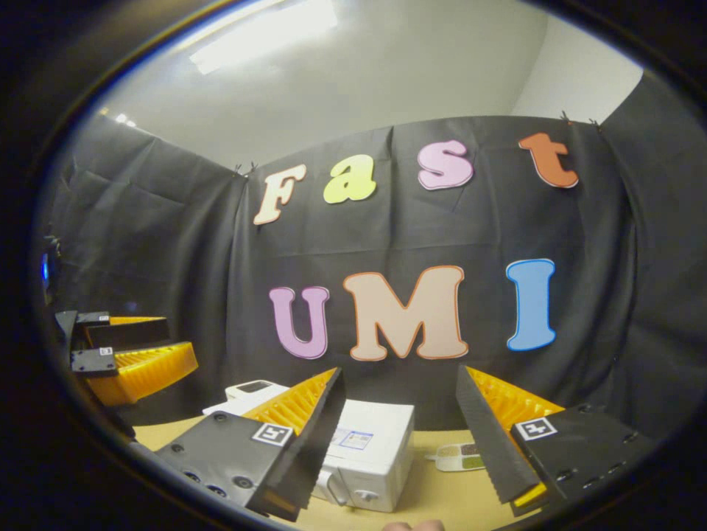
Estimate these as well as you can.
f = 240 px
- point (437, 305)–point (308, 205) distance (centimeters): 61.8
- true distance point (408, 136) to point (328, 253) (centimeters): 56.2
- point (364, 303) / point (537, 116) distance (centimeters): 104.8
